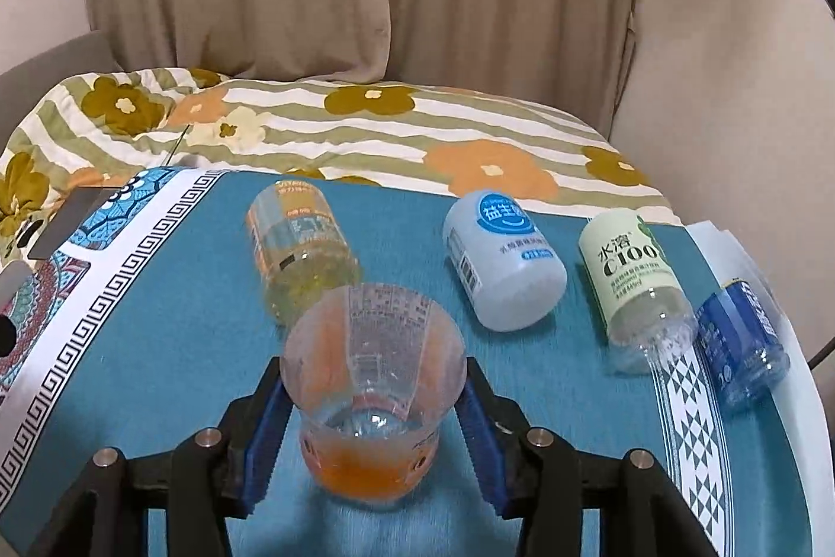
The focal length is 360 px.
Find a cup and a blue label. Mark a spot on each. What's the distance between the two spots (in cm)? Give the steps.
Cup: pixel (374, 358), depth ≈ 10.5 cm
Blue label: pixel (499, 214), depth ≈ 20.6 cm
Gap across the image ≈ 9.7 cm
Depth gap = 20.6 - 10.5 = 10.1 cm
Total distance = sqrt(gap across the image^2 + depth gap^2) = sqrt(9.7^2 + 10.1^2) = 14.0 cm
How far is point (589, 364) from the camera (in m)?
0.20
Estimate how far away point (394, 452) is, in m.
0.10
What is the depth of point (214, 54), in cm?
120.8
